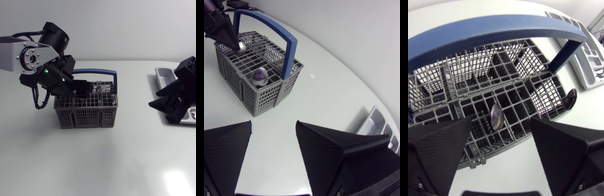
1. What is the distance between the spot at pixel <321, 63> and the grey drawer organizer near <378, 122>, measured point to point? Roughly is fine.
37 cm
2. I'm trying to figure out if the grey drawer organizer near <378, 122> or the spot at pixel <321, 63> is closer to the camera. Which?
the grey drawer organizer near <378, 122>
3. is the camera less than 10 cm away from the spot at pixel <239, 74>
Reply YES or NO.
NO
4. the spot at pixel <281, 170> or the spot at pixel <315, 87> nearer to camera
the spot at pixel <281, 170>
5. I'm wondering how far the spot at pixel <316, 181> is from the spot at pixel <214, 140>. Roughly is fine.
7 cm
